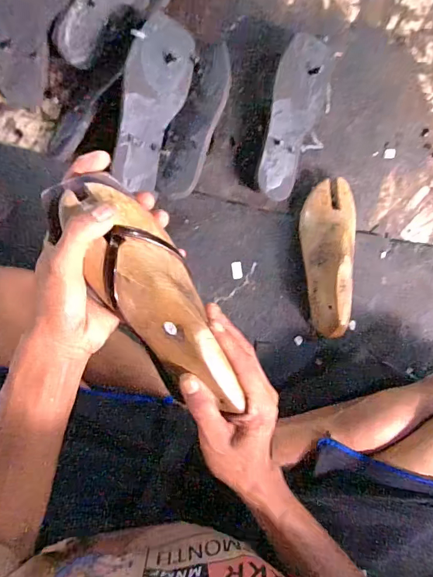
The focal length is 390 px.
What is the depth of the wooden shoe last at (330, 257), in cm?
56.1
